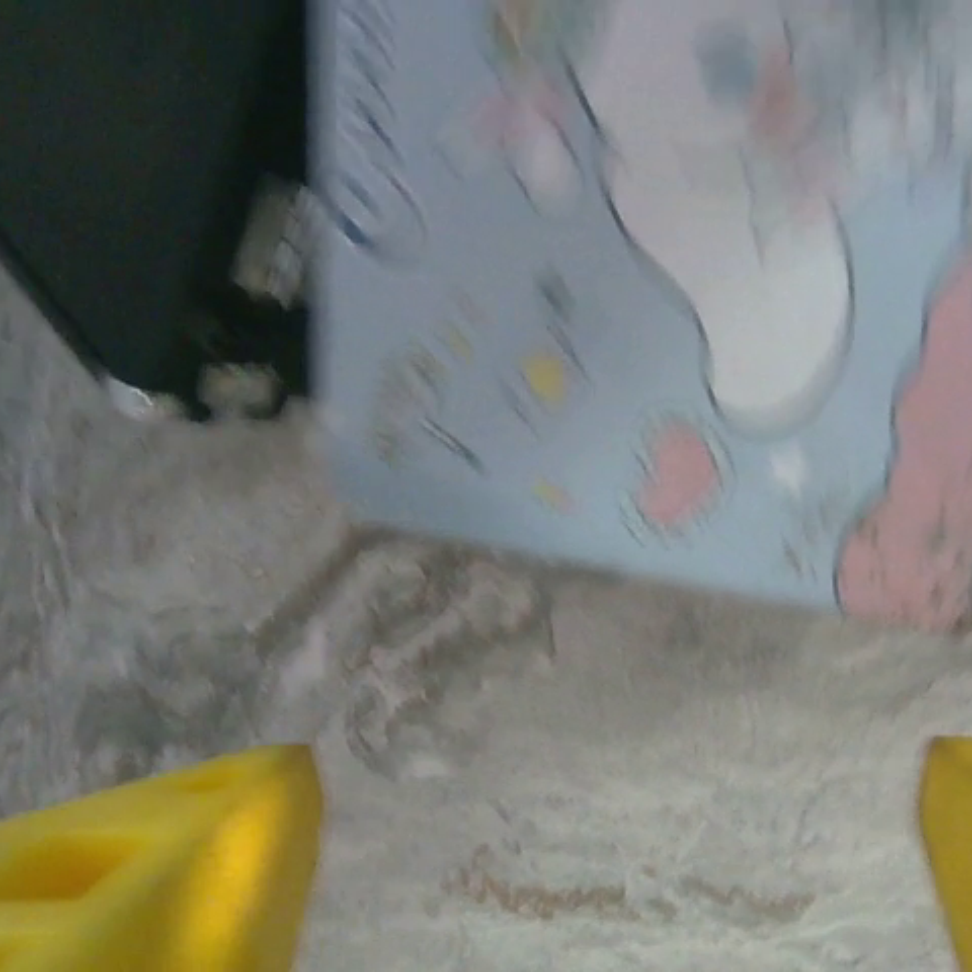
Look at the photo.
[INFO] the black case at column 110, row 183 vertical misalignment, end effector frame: Up 5.5 centimetres.
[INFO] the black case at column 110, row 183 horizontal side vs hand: Left.
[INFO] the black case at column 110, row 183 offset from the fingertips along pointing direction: 15.2 centimetres.
